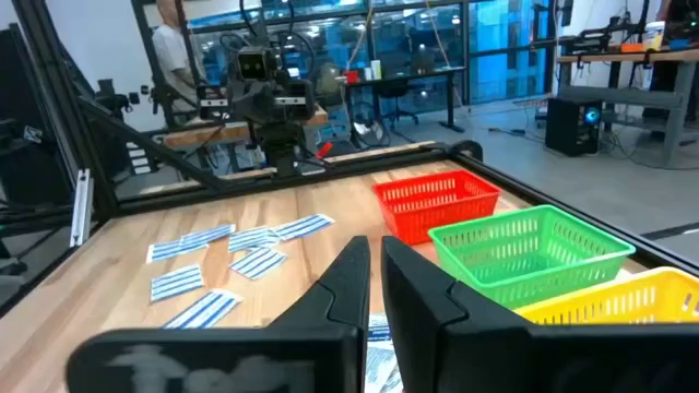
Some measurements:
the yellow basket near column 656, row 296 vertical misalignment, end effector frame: 0.122 m down
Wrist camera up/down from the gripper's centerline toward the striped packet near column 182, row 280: Down
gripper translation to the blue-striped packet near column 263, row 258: 0.125 m to the left / 0.200 m down / 0.333 m forward
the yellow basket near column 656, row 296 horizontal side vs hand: Right
